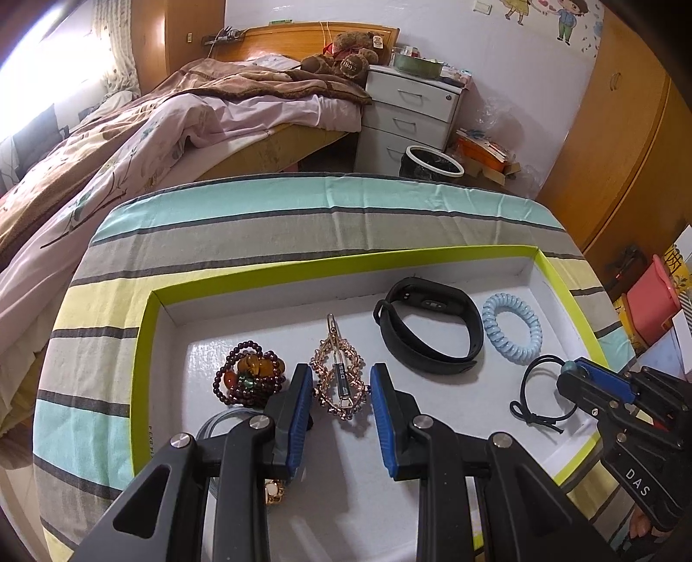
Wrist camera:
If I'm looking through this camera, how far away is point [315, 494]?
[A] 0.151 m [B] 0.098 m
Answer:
B
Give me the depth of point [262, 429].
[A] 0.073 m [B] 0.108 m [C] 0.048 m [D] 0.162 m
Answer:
A
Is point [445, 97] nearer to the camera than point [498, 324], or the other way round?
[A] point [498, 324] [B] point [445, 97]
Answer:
A
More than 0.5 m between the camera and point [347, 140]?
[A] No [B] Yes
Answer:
B
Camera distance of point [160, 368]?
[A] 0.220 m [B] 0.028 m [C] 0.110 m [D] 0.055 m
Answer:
C
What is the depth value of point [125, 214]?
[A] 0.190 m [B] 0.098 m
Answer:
A
